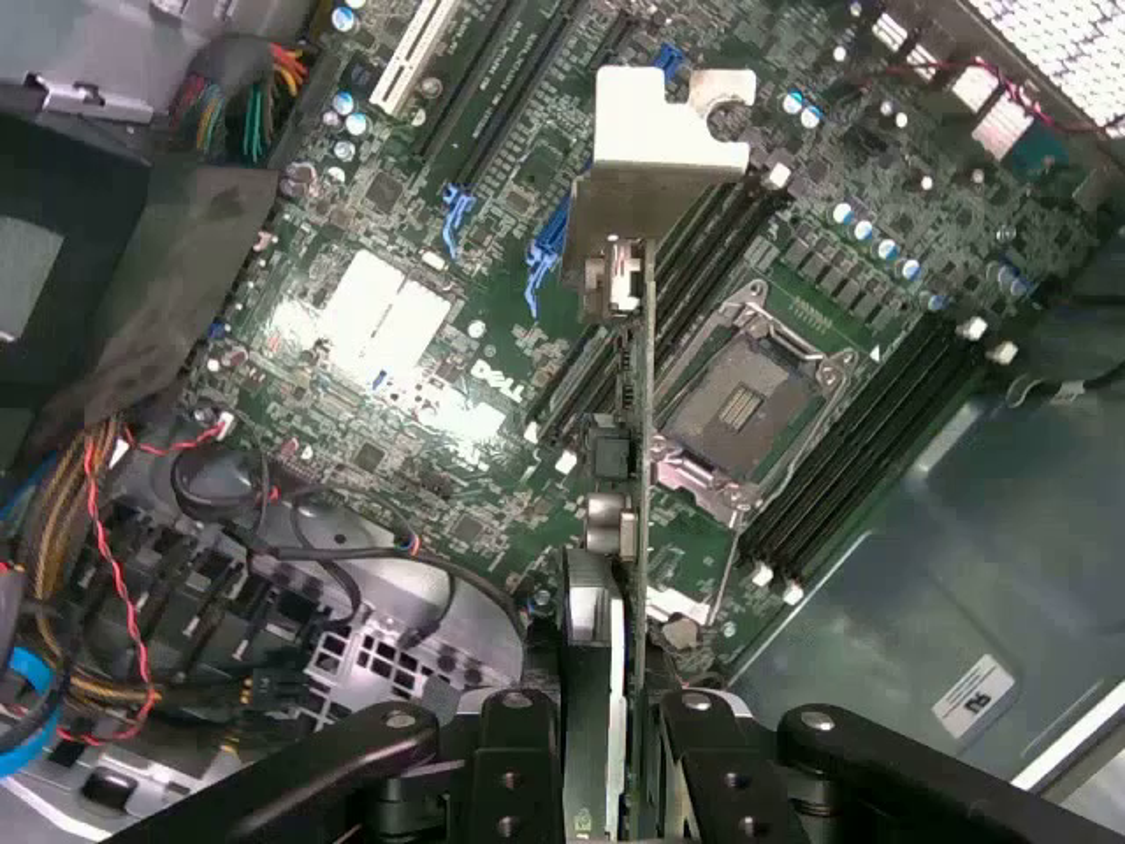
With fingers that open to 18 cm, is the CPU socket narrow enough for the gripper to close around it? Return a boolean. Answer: True
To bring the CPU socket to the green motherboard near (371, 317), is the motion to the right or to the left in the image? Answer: Left
